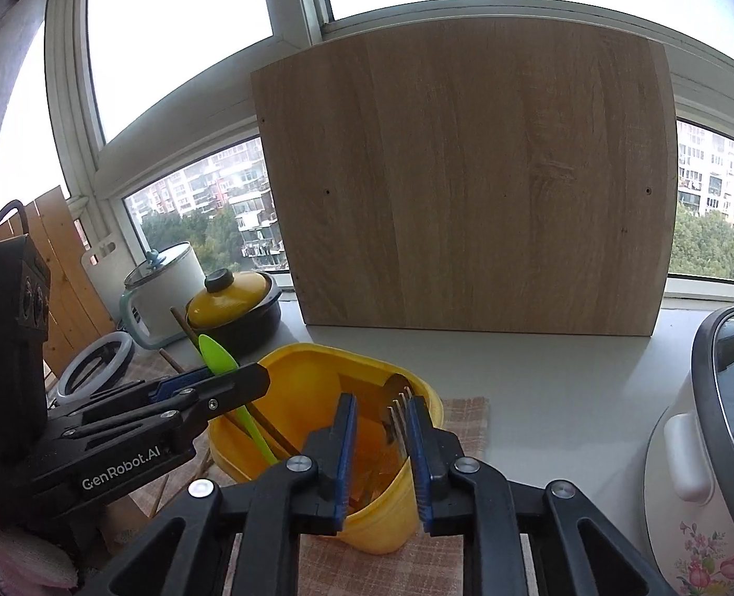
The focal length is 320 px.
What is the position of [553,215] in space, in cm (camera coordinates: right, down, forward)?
(21.6, -10.0, 32.3)

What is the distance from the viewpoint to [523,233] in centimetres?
34.6

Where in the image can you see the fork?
(400,414)

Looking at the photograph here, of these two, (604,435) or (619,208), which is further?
(619,208)

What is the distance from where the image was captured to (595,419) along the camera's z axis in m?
0.265

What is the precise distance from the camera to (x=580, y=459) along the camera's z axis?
235mm

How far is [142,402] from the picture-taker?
144 millimetres

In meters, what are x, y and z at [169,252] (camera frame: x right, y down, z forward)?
(-0.427, -0.105, 0.597)

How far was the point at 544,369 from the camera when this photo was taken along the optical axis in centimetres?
34.4

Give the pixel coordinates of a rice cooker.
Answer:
(728, 457)

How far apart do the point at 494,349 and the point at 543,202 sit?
0.197 metres

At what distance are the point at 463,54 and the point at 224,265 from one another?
0.654m

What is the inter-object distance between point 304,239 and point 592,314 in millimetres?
416

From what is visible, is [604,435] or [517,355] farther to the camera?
[517,355]

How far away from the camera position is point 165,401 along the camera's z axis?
111 millimetres

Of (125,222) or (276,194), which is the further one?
(125,222)

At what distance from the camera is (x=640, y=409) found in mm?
250

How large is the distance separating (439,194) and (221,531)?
37.3 cm

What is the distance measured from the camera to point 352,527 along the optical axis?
0.123 meters
